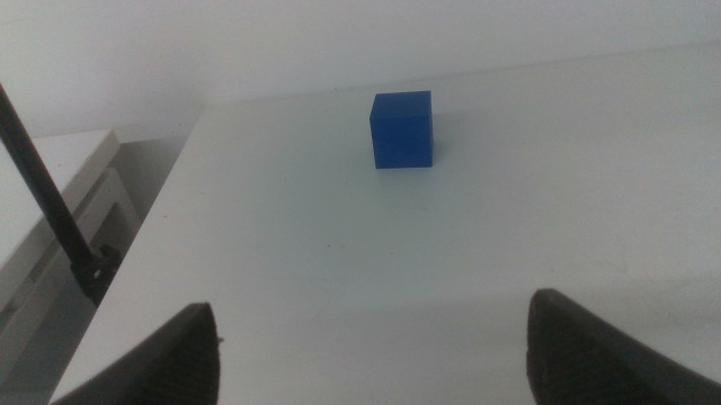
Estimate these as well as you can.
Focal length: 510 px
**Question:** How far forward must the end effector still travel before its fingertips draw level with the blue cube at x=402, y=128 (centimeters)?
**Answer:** about 30.2 cm

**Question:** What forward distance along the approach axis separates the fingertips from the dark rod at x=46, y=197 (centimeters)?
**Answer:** about 28.6 cm

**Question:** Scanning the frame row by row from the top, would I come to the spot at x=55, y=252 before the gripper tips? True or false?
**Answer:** true

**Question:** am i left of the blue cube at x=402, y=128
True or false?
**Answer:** true

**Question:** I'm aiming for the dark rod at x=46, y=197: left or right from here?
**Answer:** left

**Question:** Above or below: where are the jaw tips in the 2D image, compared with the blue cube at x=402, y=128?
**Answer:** below

